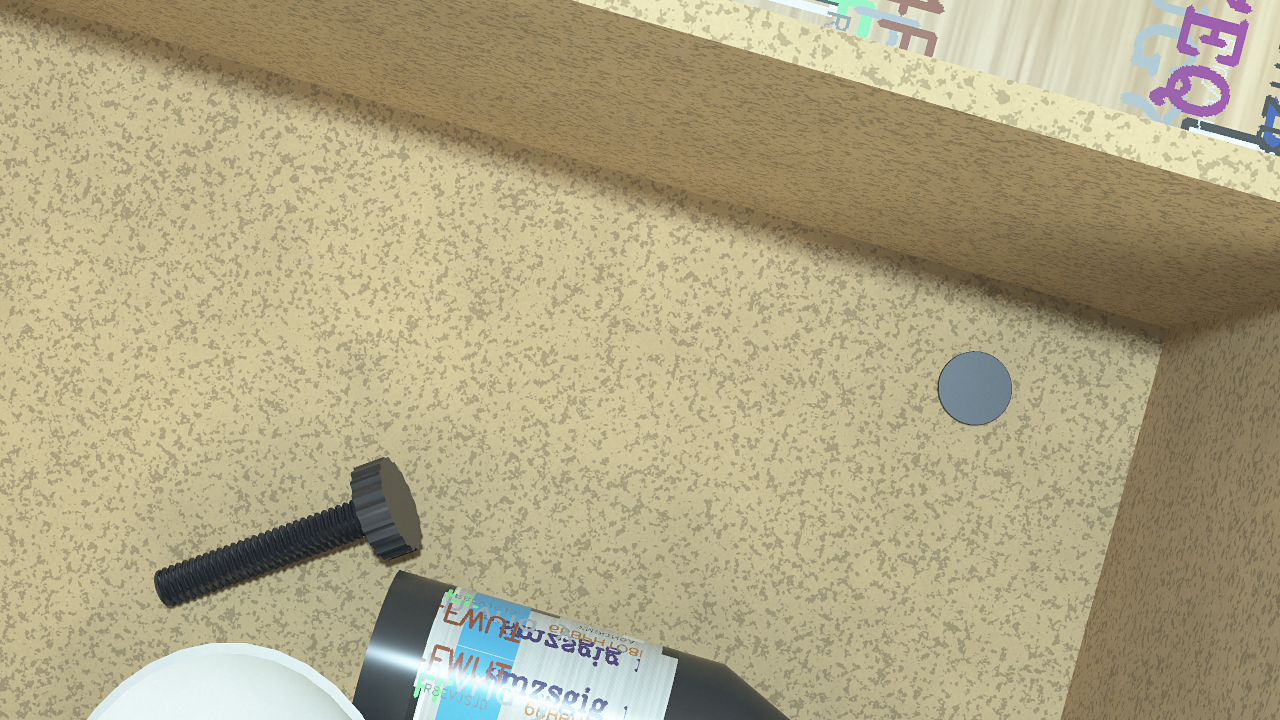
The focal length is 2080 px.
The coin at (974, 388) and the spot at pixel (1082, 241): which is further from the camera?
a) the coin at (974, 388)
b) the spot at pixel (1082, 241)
a)
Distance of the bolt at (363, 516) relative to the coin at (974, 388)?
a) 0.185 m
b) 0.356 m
a)
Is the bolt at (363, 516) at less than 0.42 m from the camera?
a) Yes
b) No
b)
